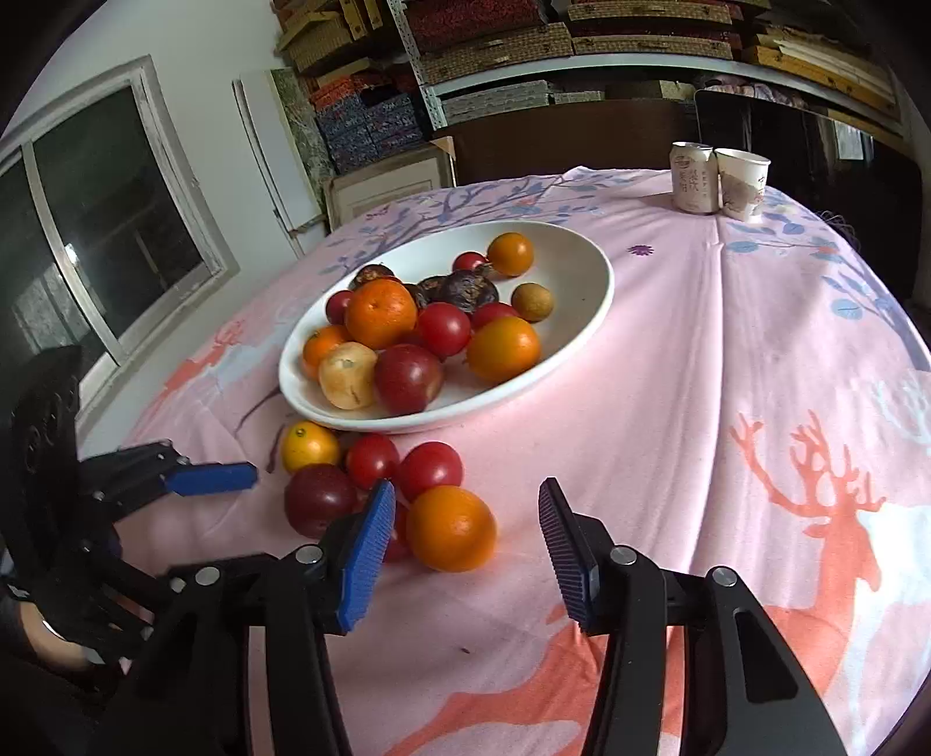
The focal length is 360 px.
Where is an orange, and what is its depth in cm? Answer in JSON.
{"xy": [451, 528], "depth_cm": 12.8}
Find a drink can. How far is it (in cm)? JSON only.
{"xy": [693, 177], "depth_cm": 30.9}
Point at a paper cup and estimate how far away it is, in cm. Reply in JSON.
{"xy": [742, 184], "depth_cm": 26.9}
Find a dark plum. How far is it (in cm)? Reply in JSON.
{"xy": [320, 499], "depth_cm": 15.4}
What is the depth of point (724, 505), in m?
0.122
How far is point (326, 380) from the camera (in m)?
0.209
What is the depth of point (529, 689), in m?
0.095
